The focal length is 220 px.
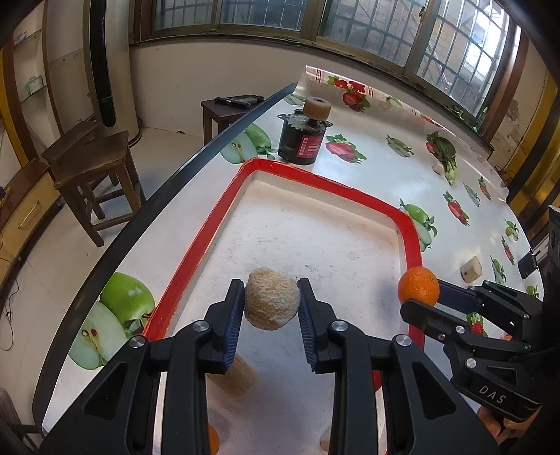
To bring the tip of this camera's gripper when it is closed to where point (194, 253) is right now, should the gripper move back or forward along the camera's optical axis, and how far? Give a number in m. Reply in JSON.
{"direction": "forward", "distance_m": 0.027}

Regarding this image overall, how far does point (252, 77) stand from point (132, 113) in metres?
1.050

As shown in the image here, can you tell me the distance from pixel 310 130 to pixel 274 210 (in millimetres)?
118

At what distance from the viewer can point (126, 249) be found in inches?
6.25

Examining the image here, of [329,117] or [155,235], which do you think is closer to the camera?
[155,235]

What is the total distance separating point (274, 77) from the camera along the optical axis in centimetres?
109.7

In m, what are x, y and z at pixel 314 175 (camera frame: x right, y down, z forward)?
(0.049, -0.058, 0.225)

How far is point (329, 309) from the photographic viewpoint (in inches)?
3.64

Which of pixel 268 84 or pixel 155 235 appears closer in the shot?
pixel 155 235

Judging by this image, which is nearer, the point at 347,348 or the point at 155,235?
the point at 347,348

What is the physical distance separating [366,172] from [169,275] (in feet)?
1.005

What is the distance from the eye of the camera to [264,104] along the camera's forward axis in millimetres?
395

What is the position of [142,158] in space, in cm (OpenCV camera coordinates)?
(-97.4, -55.3, 139.9)

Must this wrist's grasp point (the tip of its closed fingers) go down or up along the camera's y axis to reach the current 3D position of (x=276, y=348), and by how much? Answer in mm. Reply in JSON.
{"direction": "down", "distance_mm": 55}

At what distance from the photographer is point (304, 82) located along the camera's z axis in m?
0.450

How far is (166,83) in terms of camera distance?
1261 mm

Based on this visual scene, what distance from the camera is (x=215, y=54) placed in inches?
40.84

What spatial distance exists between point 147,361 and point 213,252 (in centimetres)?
12.9

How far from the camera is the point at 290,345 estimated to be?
0.486ft

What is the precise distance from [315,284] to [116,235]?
1.190m

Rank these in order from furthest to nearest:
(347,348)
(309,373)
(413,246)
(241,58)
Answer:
(241,58) → (413,246) → (309,373) → (347,348)

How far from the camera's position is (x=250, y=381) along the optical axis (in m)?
0.110

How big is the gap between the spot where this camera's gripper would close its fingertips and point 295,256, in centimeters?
7.1

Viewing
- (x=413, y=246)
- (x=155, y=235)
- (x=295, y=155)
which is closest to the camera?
(x=155, y=235)

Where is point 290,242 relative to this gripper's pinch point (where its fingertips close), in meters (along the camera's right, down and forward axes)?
(0.021, -0.023, 0.074)

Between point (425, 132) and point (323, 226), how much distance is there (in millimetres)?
521

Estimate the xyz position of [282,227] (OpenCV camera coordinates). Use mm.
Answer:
(13, -2, 214)
